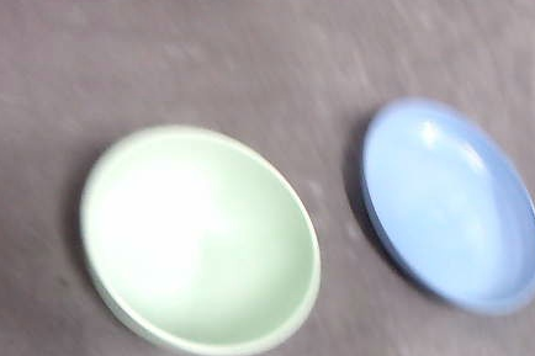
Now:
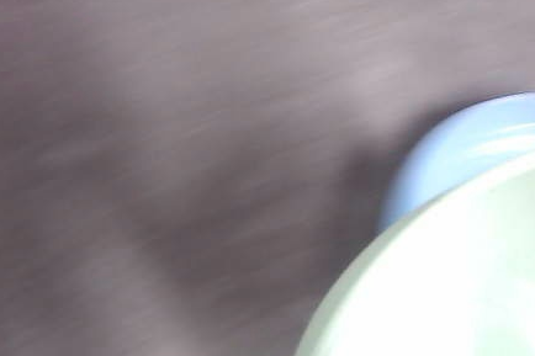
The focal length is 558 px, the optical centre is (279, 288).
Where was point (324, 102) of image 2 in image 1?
[330, 76]
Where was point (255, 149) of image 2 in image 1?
[288, 85]
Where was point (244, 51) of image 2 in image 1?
[286, 32]
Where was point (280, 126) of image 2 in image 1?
[303, 78]
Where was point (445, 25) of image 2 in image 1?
[402, 63]
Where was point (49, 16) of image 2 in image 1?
out of view
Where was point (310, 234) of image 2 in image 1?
[316, 141]
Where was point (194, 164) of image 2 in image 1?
[251, 78]
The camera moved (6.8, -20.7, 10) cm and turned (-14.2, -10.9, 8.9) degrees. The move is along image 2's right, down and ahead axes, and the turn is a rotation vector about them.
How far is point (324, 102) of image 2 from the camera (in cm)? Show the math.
In image 1: (330, 76)
Lens distortion: small
Corrected for the turn = (330, 76) rotated by (14.2, 10.9, -8.9) degrees = (404, -129)
Disparity in y = -129 - 102 = -231 px
Pixels from centre = -129 - 288 = -417 px
Depth = (focal length × move down - pixels from centre × move ahead) / disparity = (558 × (-20.7) - (-417) × 10) / (-231) = (-11550.6 - (-4170)) / (-231) = -7380.6 / (-231) = 32.0 cm
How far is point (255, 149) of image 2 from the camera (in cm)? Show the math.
In image 1: (288, 85)
Lens distortion: small
Corrected for the turn = (288, 85) rotated by (14.2, 10.9, -8.9) degrees = (356, -104)
Disparity in y = -104 - 149 = -253 px
Pixels from centre = -104 - 288 = -392 px
Depth = (focal length × move down - pixels from centre × move ahead) / disparity = (558 × (-20.7) - (-392) × 10) / (-253) = (-11550.6 - (-3920)) / (-253) = -7630.6 / (-253) = 30.2 cm
